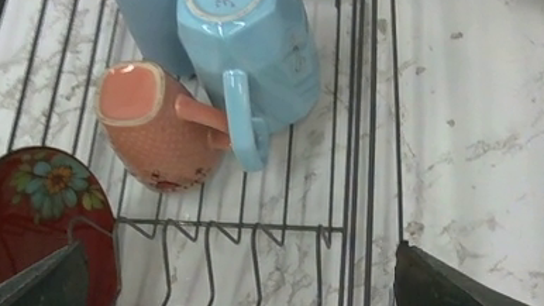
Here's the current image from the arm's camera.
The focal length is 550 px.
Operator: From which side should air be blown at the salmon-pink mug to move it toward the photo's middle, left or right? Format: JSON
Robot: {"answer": "left"}
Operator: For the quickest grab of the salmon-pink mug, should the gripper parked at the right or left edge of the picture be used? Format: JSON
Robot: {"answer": "left"}
